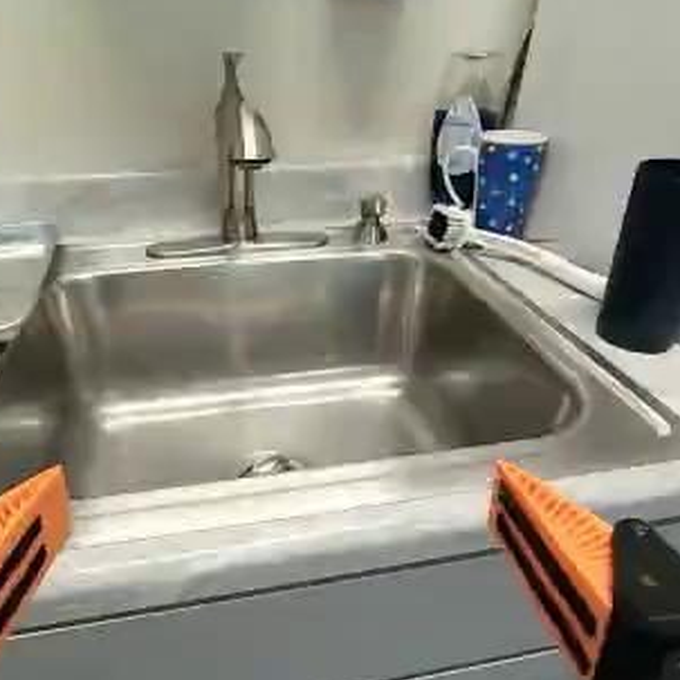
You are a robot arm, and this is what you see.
A gripper closing on the smaller blue dotted cup needs an opening of about 78 millimeters.
